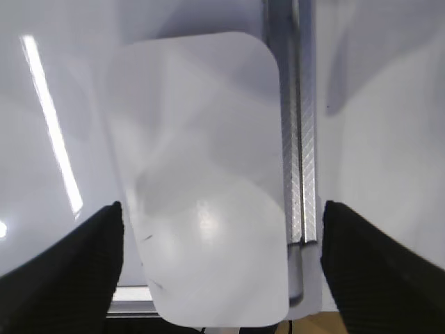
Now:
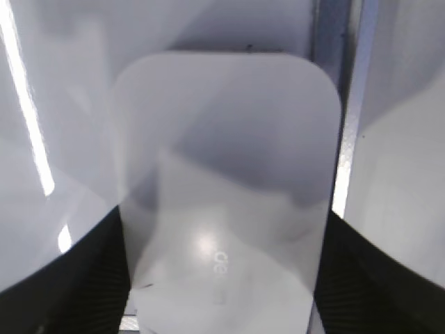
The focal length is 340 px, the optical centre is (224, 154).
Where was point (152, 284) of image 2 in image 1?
[151, 235]
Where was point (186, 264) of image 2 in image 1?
[177, 215]
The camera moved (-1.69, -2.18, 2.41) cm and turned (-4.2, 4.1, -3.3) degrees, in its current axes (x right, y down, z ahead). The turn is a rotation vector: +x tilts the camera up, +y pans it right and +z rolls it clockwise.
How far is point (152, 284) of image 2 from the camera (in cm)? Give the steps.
Match in image 1: (151, 235)
Lens distortion: small
With the camera's turn undone = (151, 235) rotated by (4.2, -4.1, 3.3) degrees = (122, 205)
Parallax in y = 205 - 284 = -79 px
Pixels from centre = 205 - 154 = 51 px
Depth = (focal length × move down - pixels from centre × move ahead) / parallax = (340 × (-2.18) - 51 × 2.41) / (-79) = (-741.2 - 122.91) / (-79) = -864.11 / (-79) = 10.9 cm
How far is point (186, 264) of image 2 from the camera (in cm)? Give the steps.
Match in image 1: (177, 215)
Lens distortion: small
With the camera's turn undone = (177, 215) rotated by (4.2, -4.1, 3.3) degrees = (150, 187)
Parallax in y = 187 - 264 = -77 px
Pixels from centre = 187 - 154 = 33 px
Depth = (focal length × move down - pixels from centre × move ahead) / parallax = (340 × (-2.18) - 33 × 2.41) / (-77) = (-741.2 - 79.53) / (-77) = -820.73 / (-77) = 10.7 cm
